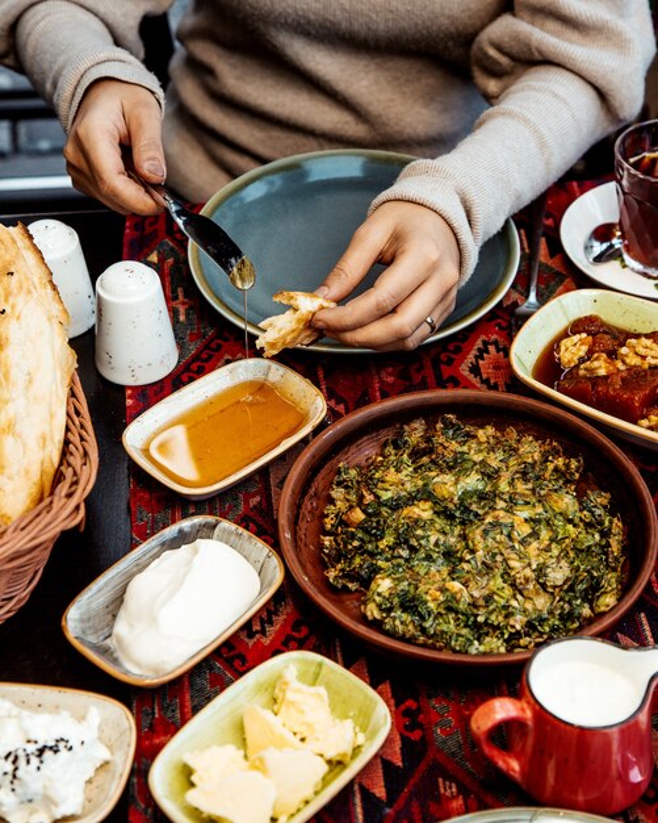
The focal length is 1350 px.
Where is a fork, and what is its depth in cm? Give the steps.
Location: (533, 259)
Edges: (523, 322), (543, 192)
Size in the image = √((543 - 523)² + (322 - 192)²) = 132 px
Physical size ≈ 10.1 cm
Distance from the camera = focal length × physical size / size in the image = 1350 × 10.1 / 132 = 103.3 cm
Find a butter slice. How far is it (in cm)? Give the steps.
Location: (314, 718)
Edges: (279, 680), (351, 756)
Size in the image = √((351 - 279)² + (756 - 680)²) = 105 px
Physical size ≈ 5.7 cm
Distance from the camera = focal length × physical size / size in the image = 1350 × 5.7 / 105 = 73.3 cm
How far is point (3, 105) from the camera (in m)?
1.39
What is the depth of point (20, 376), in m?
0.77
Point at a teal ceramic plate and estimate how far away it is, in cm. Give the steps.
Location: (319, 232)
Edges: (204, 213), (516, 258)
Size in the image = √((516 - 204)² + (258 - 213)²) = 315 px
Physical size ≈ 25.0 cm
Distance from the camera = focal length × physical size / size in the image = 1350 × 25.0 / 315 = 107.1 cm
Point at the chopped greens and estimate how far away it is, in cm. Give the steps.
Location: (474, 538)
Edges: (325, 514), (624, 562)
Size in the image = √((624 - 325)² + (562 - 514)²) = 303 px
Physical size ≈ 18.4 cm
Distance from the camera = focal length × physical size / size in the image = 1350 × 18.4 / 303 = 82.0 cm
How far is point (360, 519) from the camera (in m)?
0.84
